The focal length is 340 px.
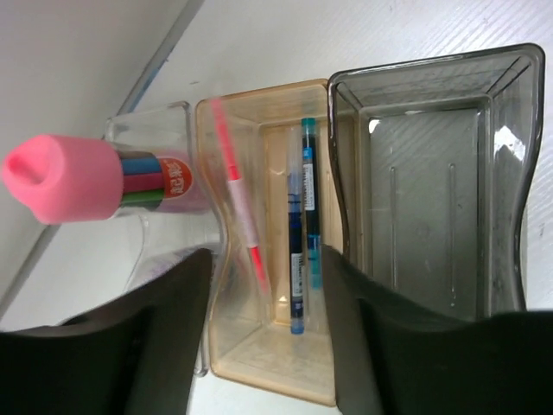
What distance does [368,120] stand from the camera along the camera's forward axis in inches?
8.27

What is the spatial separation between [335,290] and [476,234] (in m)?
0.12

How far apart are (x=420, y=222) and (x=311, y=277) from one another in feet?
0.25

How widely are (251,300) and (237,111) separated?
5.07 inches

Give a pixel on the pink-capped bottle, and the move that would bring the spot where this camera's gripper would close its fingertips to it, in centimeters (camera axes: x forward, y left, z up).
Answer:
(87,181), offset (0.4, 8.1, 3.2)

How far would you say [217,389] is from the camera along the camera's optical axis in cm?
28.8

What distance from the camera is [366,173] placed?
213mm

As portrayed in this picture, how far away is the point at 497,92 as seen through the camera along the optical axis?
0.545 feet

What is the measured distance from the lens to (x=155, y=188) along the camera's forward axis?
0.19 m

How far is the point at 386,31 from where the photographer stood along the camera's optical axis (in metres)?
0.20

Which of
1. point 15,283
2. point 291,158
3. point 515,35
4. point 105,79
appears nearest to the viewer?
point 515,35

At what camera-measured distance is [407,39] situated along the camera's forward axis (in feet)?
0.65

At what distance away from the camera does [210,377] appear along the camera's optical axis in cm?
29.0

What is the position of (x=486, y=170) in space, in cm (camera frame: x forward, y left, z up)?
(18.5, -11.4, 2.1)

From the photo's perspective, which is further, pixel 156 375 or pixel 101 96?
pixel 101 96

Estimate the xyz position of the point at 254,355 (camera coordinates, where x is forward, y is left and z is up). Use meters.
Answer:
(0.213, 0.015, -0.091)

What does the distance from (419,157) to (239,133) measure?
4.41 inches

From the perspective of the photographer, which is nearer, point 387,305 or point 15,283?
point 387,305
